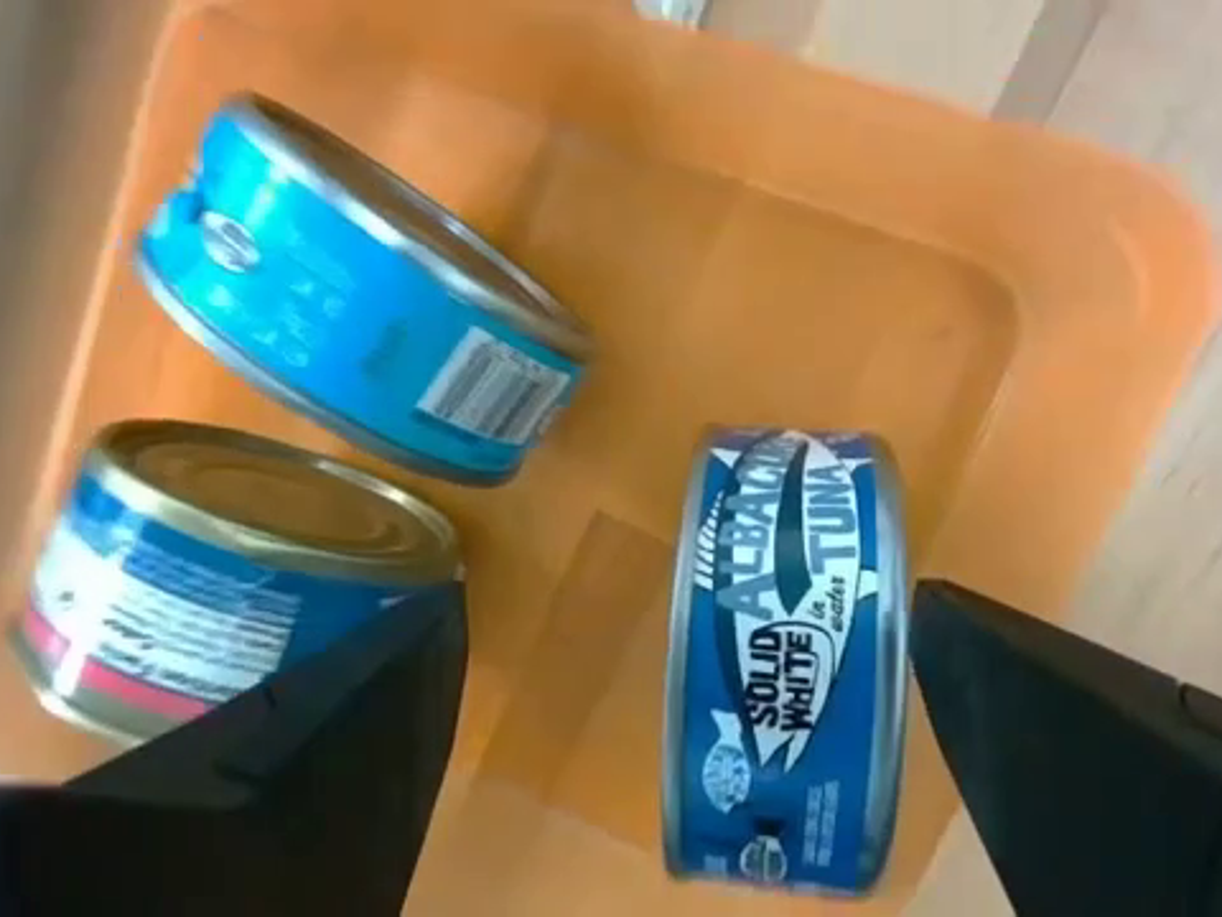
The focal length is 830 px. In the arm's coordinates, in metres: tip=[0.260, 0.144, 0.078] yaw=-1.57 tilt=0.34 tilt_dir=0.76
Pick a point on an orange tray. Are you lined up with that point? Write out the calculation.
Orange tray: at (1019, 284)
Where the gripper would land: (706, 590)
Offset right in the image ≈ 0.057 m
Offset up in the image ≈ 0.051 m
Image right, in the arm's axes = (cos(yaw), sin(yaw)) = (cos(-1.57), sin(-1.57)) = (0.001, -1.000)
Image up, in the arm's axes = (-sin(yaw), cos(yaw)) = (1.000, 0.001)
Move = offset right × image right + offset up × image up = 0.057 × (0.001, -1.000) + 0.051 × (1.000, 0.001) = (0.051, -0.057) m
Target = tip + move = (0.260, 0.144) + (0.051, -0.057) = (0.311, 0.087) m
Distance to move = √(0.051² + (-0.057)²) = 0.076 m
Lined up (within 0.02 m)? 0.076 ≥ 0.02, so no
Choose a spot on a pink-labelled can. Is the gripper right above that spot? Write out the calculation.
Pink-labelled can: at (217, 574)
Where the gripper would land: (706, 590)
Offset right in the image ≈ -0.086 m
Offset up in the image ≈ -0.003 m
Image right, in the arm's axes = (cos(yaw), sin(yaw)) = (cos(-1.57), sin(-1.57)) = (0.001, -1.000)
Image up, in the arm's axes = (-sin(yaw), cos(yaw)) = (1.000, 0.001)
Move = offset right × image right + offset up × image up = -0.086 × (0.001, -1.000) + (-0.003) × (1.000, 0.001) = (-0.003, 0.086) m
Target = tip + move = (0.260, 0.144) + (-0.003, 0.086) = (0.257, 0.230) m
Distance to move = √((-0.003)² + 0.086²) = 0.086 m
Lined up (within 0.02 m)? 0.086 ≥ 0.02, so no
